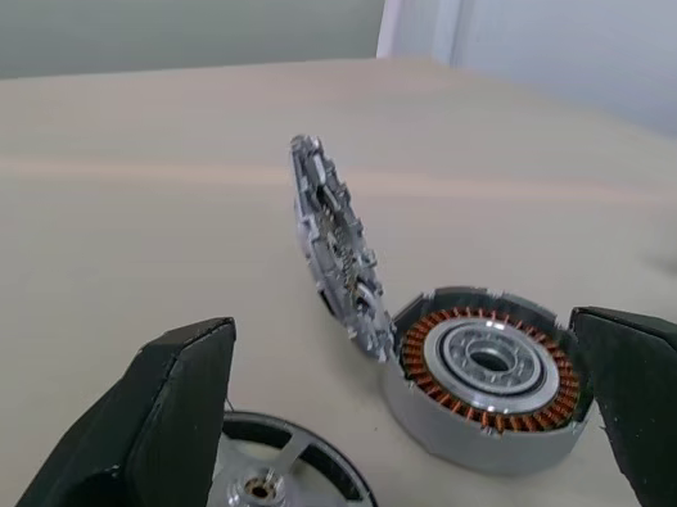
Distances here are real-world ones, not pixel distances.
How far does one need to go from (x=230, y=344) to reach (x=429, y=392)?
0.09 m

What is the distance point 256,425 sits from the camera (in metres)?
0.16

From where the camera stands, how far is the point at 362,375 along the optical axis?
0.21 meters

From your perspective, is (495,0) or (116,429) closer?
(116,429)

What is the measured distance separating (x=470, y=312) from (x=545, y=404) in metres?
0.05

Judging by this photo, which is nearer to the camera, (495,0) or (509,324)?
(509,324)

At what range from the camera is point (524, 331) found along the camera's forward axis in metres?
0.21

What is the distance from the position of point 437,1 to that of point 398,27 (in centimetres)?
11.3

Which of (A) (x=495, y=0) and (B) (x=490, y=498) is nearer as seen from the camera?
(B) (x=490, y=498)

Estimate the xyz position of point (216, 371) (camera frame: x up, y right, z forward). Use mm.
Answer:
(-22, -22, 92)

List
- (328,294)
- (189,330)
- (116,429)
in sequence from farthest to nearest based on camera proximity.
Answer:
1. (328,294)
2. (189,330)
3. (116,429)

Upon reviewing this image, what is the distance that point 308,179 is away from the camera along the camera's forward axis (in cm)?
16.5

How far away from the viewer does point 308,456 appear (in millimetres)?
158

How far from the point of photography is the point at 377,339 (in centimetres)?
17.4

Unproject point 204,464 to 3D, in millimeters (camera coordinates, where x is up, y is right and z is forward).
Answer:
(-34, -22, 82)

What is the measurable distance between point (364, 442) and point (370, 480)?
0.02 meters

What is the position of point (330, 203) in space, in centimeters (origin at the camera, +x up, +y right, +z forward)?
(1.7, -0.3, 17.9)

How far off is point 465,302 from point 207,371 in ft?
0.50

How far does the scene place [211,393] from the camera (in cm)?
8.8

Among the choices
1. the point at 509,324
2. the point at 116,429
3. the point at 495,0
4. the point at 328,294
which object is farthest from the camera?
the point at 495,0

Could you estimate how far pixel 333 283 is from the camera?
15.7 centimetres

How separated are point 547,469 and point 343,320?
0.10 m

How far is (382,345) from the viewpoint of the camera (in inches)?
6.93
